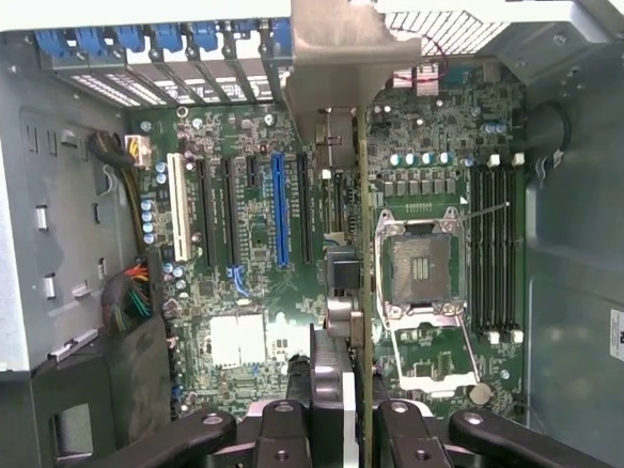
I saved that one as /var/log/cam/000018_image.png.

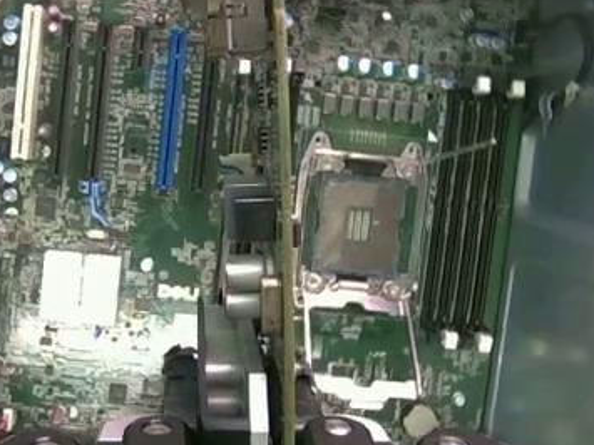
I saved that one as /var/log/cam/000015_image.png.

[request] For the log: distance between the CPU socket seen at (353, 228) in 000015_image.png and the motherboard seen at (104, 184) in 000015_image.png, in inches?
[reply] ~5.8 in
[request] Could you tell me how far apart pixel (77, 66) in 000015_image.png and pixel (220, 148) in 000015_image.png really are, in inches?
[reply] approx 3.7 in
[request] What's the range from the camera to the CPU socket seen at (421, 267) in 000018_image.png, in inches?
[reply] Looks like 14.0 in.
